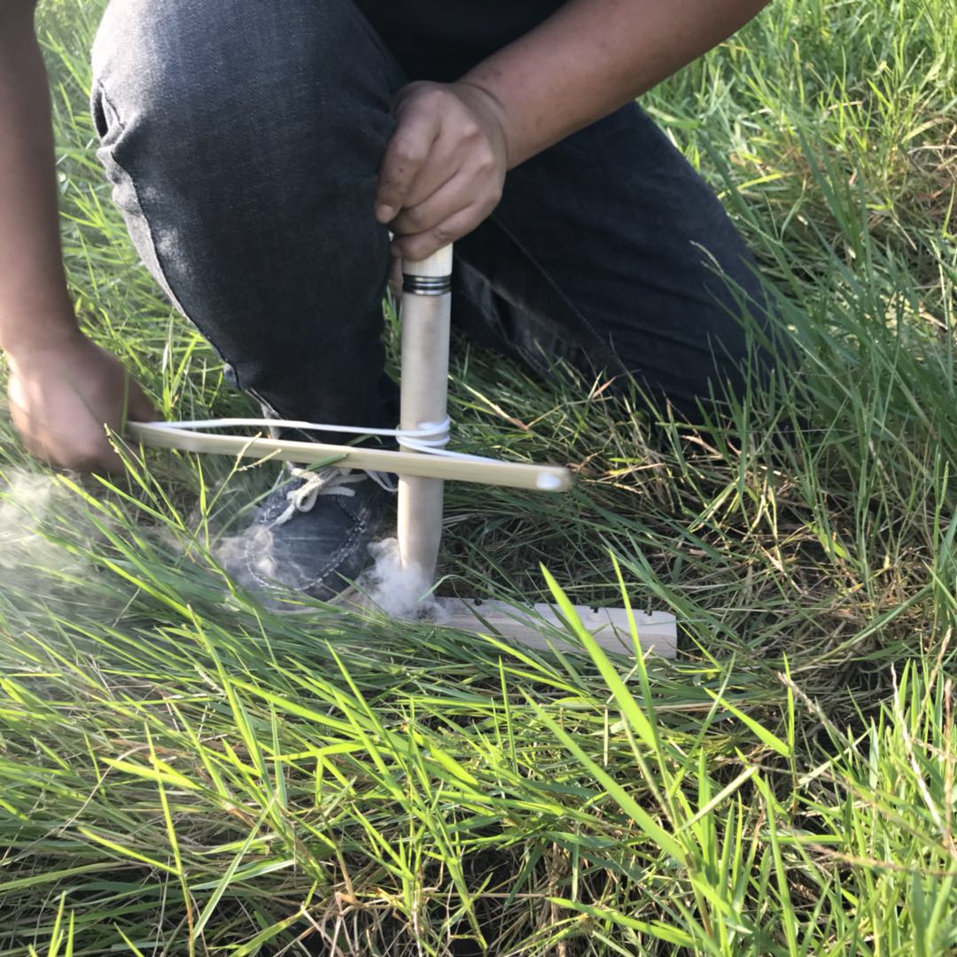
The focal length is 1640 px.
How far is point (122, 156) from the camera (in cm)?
107.1
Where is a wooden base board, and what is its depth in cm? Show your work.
Pixel: (548, 615)
Edges: (442, 610), (676, 634)
Apparent span = √((676 - 442)² + (634 - 610)²) = 235 px
True span ≈ 16.9 cm
Distance from the camera = focal length × true span / apparent span = 1640 × 16.9 / 235 = 117.9 cm
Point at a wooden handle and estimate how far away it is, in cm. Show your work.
Pixel: (424, 401)
Edges: (418, 573), (432, 254)
Apparent span = √((432 - 418)² + (573 - 254)²) = 319 px
True span ≈ 22.3 cm
Distance from the camera = focal length × true span / apparent span = 1640 × 22.3 / 319 = 114.6 cm
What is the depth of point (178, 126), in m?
1.056
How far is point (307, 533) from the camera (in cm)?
125.2
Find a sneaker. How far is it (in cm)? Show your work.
Pixel: (311, 535)
Edges: (240, 583), (385, 481)
Apparent span = √((385 - 240)² + (583 - 481)²) = 177 px
True span ≈ 13.6 cm
Distance from the camera = focal length × true span / apparent span = 1640 × 13.6 / 177 = 126.0 cm
